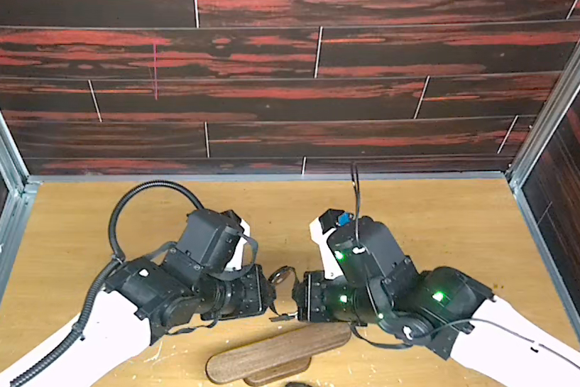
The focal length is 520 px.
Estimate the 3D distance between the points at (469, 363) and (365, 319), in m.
0.12
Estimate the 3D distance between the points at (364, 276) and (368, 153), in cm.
69.0
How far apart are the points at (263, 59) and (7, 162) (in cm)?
63.8
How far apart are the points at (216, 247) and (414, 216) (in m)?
0.70
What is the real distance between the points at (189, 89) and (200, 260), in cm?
56.8
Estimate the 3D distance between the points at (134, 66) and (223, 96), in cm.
18.4
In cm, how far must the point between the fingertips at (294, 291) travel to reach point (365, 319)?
17.5
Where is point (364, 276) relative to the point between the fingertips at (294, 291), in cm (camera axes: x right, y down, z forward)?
5.6, -4.0, -19.5
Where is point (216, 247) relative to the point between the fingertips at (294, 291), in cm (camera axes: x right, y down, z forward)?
-10.7, -7.1, -17.0
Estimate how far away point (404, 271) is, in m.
0.56
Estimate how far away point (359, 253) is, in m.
0.55
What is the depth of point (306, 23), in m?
0.93
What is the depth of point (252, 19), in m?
0.93
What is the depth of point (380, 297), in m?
0.56
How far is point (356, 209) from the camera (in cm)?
67.0
